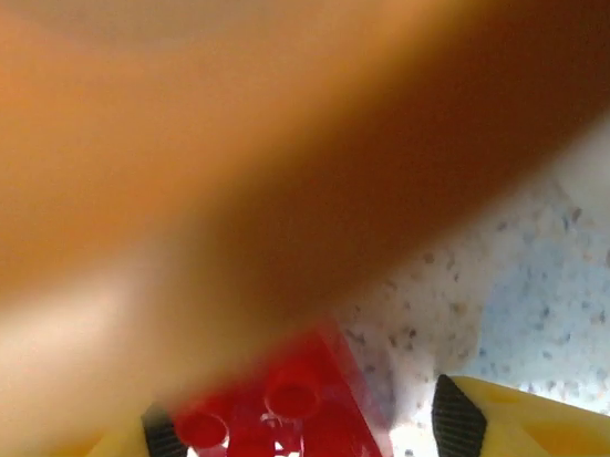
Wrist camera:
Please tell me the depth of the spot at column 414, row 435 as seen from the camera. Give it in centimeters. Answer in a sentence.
The depth of the spot at column 414, row 435 is 10.4cm.
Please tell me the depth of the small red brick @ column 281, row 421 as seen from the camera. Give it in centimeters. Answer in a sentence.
The depth of the small red brick @ column 281, row 421 is 8.3cm.
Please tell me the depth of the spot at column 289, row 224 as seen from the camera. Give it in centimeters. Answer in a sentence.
The depth of the spot at column 289, row 224 is 8.2cm.
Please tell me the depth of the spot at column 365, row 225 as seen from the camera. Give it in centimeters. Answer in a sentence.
The depth of the spot at column 365, row 225 is 8.3cm.
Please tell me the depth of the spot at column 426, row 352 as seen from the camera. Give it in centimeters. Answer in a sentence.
The depth of the spot at column 426, row 352 is 9.5cm.
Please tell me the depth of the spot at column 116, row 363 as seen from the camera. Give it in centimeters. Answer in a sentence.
The depth of the spot at column 116, row 363 is 9.2cm.
